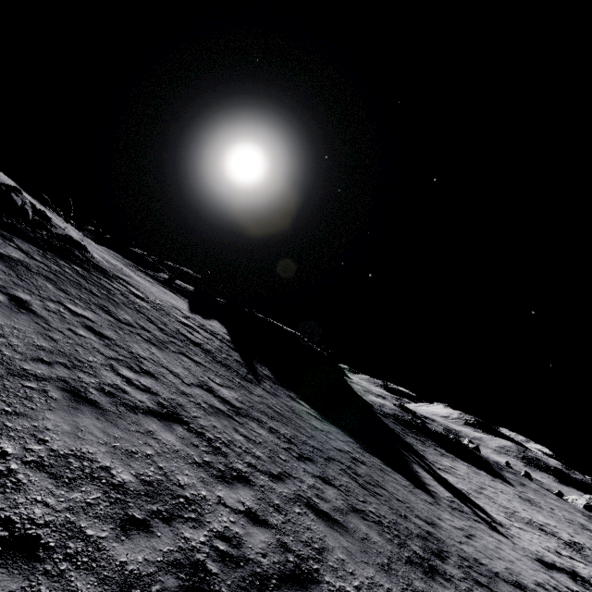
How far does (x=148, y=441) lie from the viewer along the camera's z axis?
573 centimetres

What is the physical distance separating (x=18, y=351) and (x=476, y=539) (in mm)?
16959

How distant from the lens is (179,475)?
5.35 m

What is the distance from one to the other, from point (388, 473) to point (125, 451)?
1314cm

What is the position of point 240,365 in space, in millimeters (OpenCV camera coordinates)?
(-3220, 4018, 17031)

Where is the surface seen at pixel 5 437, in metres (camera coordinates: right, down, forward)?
(-3.94, 1.91, 4.01)

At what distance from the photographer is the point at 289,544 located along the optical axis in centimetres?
538

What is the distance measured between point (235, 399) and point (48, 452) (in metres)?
7.24

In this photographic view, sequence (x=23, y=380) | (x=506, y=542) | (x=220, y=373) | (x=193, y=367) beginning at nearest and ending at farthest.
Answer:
1. (x=23, y=380)
2. (x=193, y=367)
3. (x=220, y=373)
4. (x=506, y=542)

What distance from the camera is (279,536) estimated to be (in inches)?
214

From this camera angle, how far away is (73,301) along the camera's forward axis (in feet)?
34.8

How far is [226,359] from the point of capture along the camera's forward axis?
1642 cm

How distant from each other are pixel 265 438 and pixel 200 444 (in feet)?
10.1

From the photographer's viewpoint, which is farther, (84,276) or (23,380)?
(84,276)

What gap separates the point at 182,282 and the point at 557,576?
45.9 meters

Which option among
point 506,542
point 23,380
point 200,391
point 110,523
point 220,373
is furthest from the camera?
point 506,542

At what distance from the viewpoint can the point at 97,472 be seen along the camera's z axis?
437 cm

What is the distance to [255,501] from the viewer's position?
596 centimetres

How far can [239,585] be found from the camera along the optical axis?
4.02 meters

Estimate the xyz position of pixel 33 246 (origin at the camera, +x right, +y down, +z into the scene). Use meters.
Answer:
(-12.61, -2.38, 14.23)

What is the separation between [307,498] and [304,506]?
0.47m

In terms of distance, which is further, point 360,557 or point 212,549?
point 360,557

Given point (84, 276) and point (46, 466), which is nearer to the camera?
point (46, 466)
